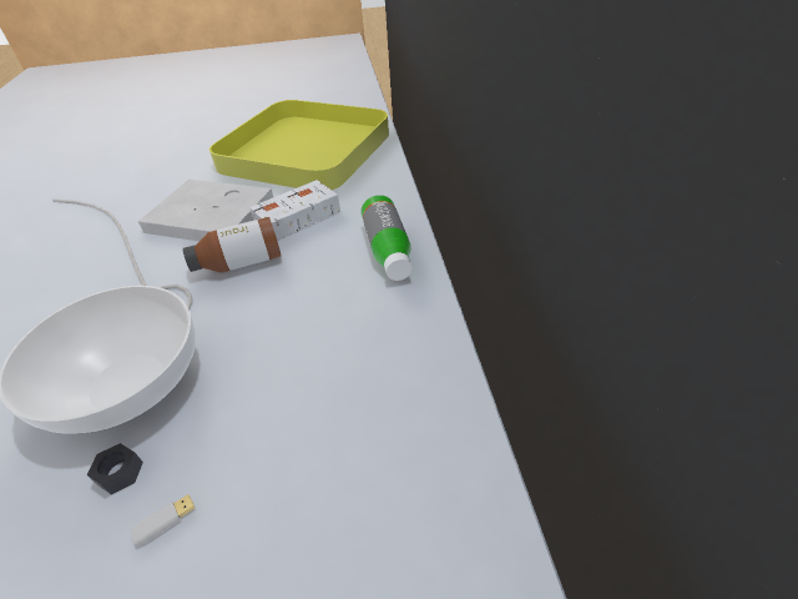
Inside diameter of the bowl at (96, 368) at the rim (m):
0.16 metres
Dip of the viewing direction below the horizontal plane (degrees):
43°
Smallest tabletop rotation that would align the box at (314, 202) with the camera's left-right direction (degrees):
38°
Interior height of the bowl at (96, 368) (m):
0.06 metres
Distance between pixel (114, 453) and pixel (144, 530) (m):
0.08 metres
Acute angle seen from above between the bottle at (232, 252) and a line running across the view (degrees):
22°
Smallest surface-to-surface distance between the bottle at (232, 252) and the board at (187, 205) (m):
0.02 metres
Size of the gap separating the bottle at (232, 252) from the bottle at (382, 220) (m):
0.11 metres
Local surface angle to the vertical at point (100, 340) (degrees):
52°
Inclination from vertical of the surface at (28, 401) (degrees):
29°
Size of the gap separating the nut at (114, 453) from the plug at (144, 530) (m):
0.04 metres
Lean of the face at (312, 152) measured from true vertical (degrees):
90°
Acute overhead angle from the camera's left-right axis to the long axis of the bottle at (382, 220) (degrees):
77°
